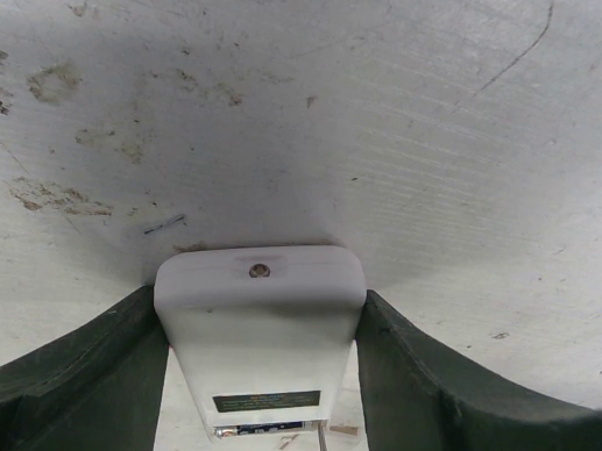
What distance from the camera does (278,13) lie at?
83 millimetres

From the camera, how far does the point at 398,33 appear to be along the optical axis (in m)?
0.09

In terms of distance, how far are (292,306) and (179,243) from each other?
3.3 centimetres

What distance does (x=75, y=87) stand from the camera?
90mm

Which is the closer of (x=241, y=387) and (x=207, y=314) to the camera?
(x=207, y=314)

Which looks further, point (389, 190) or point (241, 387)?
point (241, 387)

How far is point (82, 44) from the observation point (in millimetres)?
83

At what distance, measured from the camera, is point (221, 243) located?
5.14 inches

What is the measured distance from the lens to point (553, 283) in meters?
0.16

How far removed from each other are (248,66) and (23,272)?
0.09 metres

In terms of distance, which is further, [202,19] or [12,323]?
[12,323]

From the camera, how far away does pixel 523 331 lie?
0.19 meters

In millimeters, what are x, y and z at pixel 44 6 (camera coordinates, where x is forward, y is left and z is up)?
(78, 40, 35)

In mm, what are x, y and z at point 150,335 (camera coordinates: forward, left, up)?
(120, 37, -27)

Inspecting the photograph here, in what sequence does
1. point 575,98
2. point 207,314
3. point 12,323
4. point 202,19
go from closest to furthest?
point 202,19 < point 575,98 < point 207,314 < point 12,323

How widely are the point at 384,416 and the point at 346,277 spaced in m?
0.04

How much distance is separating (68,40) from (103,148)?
25 millimetres

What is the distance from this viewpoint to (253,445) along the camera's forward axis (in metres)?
0.28

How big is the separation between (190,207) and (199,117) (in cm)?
2.7

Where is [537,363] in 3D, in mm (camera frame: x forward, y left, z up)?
(215, -100, -58)

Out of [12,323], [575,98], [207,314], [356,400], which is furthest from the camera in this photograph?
[356,400]

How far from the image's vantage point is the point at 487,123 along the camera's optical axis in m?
0.11

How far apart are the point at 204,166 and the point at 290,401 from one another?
103 mm
